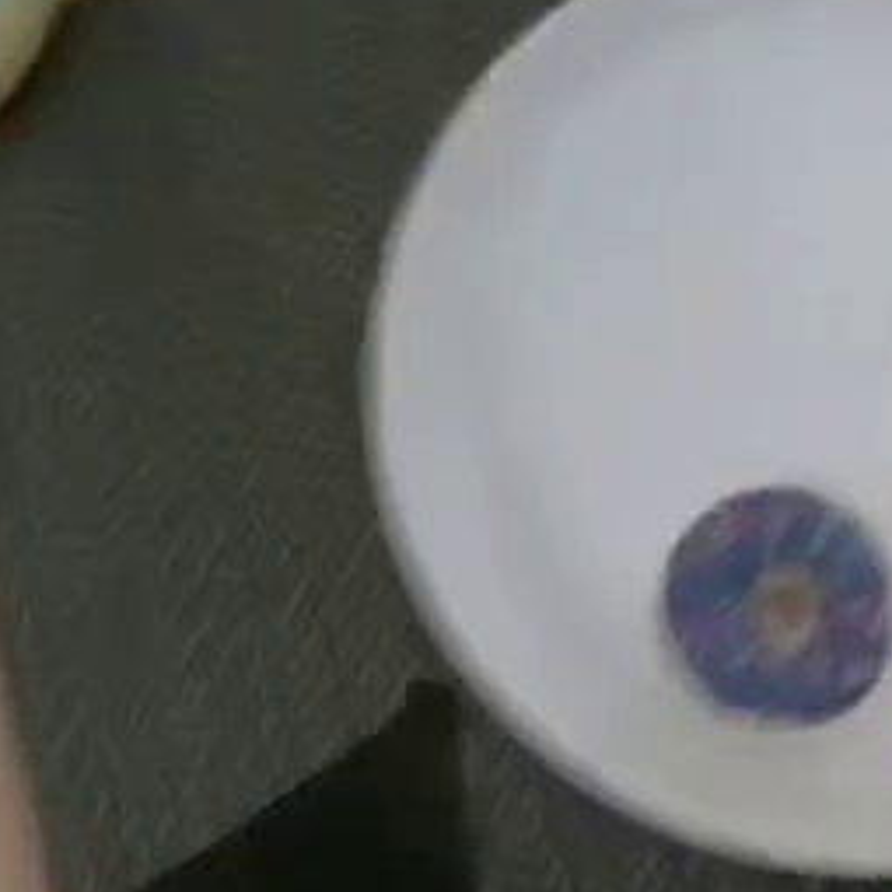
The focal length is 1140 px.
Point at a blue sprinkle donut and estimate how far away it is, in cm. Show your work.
Pixel: (778, 575)
Opposite edges: (778, 487), (778, 722)
Size in pixels = 722 - 487 = 235 px
Real size ~ 4.5 cm
Distance from the camera = focal length * real size / size in pixels = 1140 * 4.5 / 235 = 21.8 cm
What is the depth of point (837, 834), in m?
0.208
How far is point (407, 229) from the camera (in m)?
0.239
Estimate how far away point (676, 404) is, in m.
0.241
